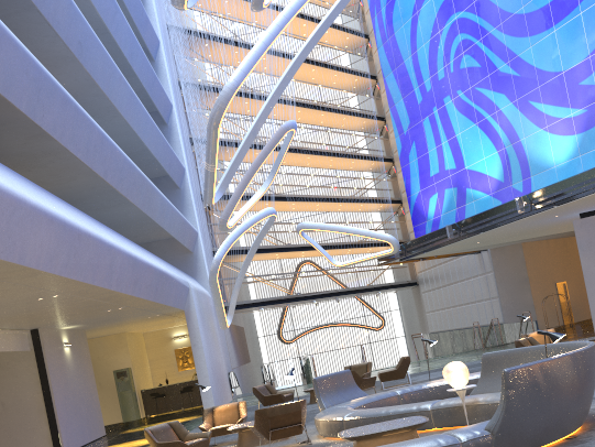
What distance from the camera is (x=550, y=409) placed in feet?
34.3

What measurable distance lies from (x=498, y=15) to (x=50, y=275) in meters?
21.9

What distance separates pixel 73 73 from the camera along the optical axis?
24.3m

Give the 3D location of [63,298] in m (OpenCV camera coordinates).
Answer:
(-4.62, 1.49, 19.26)

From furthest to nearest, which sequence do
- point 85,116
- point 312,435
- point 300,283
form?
point 300,283
point 85,116
point 312,435

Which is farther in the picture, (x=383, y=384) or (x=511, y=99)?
(x=511, y=99)

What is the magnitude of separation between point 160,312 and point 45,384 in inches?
200

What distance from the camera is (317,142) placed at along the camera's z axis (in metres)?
53.8

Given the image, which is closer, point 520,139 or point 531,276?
point 520,139

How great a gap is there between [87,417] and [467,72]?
58.3 ft

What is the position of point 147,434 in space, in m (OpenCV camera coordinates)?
(-2.57, 3.61, 16.49)

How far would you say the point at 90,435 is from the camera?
28763 mm

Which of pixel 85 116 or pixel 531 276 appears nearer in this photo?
pixel 85 116

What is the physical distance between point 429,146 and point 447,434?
29186mm

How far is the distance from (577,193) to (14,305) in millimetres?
15797

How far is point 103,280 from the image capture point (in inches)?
731

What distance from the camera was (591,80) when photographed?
1123 inches

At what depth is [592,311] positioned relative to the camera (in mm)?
32640

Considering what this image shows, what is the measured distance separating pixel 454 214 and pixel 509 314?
9.83m

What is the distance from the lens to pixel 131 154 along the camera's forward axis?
112ft

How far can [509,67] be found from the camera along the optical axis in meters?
32.5

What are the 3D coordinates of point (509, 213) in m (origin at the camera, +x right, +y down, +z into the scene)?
(7.00, -0.33, 32.28)

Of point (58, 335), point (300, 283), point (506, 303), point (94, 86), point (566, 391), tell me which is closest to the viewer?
point (566, 391)
